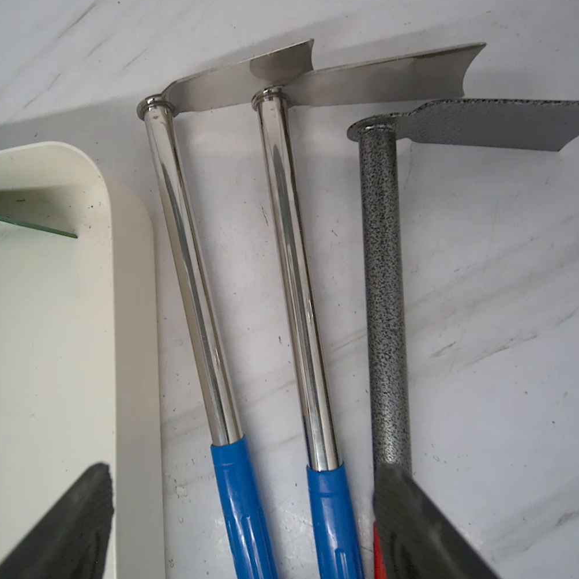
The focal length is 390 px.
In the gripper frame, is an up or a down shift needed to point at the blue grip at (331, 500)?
down
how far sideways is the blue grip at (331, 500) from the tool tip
right by 5.2 centimetres
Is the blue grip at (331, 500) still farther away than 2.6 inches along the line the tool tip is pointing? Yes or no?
yes
